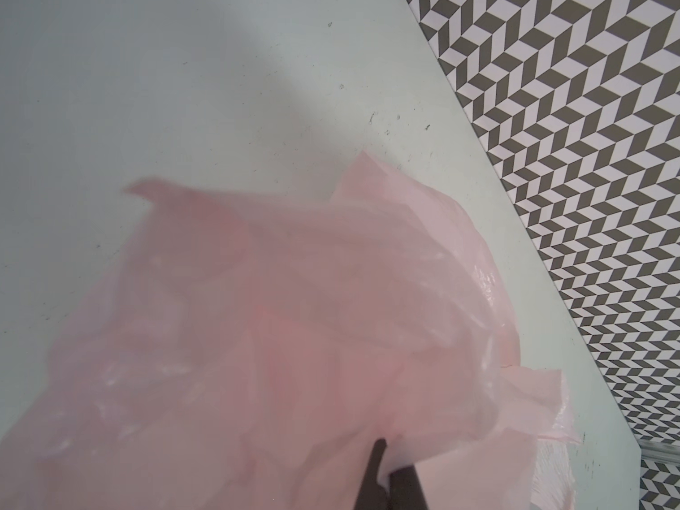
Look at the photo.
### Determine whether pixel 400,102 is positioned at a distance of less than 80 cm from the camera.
yes

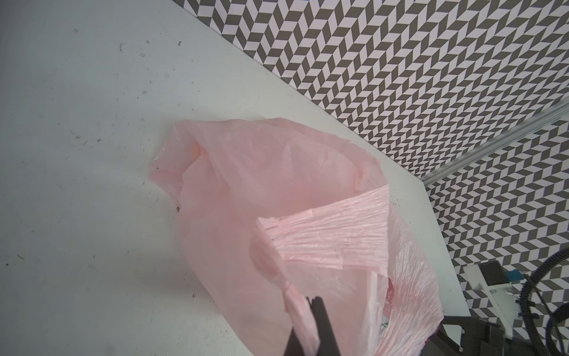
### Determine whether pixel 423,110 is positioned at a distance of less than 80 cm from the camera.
yes

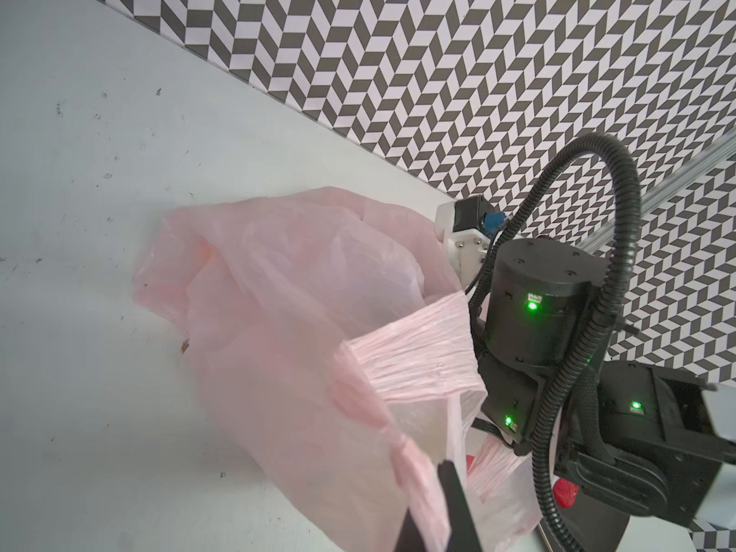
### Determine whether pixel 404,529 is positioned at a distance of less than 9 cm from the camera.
yes

